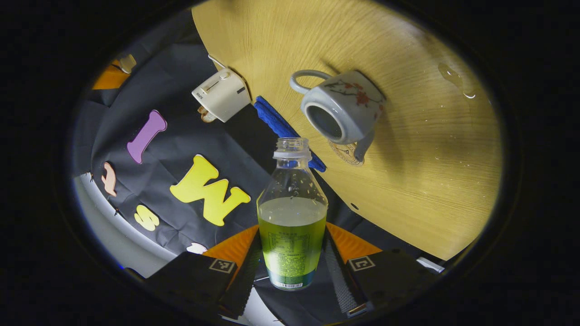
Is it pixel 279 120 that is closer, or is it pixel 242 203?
pixel 279 120

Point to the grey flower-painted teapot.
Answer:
[342, 108]

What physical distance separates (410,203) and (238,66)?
570mm

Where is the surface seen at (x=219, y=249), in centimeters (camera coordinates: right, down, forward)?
(-5.3, 7.1, 8.3)

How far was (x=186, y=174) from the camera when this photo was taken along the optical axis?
1.851 ft

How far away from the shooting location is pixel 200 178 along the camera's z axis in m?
0.583

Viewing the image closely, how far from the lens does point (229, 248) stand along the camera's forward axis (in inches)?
3.46

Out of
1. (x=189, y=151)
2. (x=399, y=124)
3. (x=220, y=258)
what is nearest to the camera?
(x=220, y=258)

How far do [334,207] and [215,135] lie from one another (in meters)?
0.758

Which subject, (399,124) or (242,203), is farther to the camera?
(242,203)

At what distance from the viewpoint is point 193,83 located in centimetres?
45.7

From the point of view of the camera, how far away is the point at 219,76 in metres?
0.325

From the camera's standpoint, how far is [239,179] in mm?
625

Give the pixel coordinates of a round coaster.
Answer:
(346, 153)

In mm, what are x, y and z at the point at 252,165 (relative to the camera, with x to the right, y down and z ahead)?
(-162, -8, 620)

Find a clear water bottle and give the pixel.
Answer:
(292, 213)

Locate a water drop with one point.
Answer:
(455,79)

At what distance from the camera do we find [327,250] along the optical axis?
100 mm

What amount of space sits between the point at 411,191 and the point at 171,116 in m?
0.912

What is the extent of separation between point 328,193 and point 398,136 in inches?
25.92

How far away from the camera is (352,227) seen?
80.3 cm
